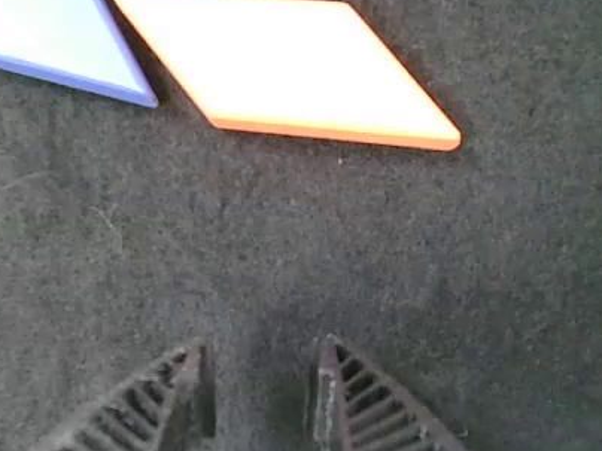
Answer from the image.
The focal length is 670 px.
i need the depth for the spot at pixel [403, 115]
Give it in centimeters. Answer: 13.4 centimeters
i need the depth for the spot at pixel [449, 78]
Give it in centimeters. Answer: 13.8 centimeters
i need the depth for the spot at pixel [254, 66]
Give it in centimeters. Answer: 13.9 centimeters
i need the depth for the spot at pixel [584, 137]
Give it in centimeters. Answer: 13.5 centimeters
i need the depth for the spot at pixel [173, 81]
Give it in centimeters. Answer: 14.3 centimeters
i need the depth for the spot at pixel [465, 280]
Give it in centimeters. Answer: 13.4 centimeters
